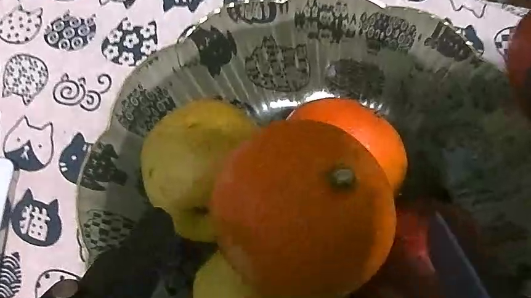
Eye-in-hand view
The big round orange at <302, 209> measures 6 cm across.
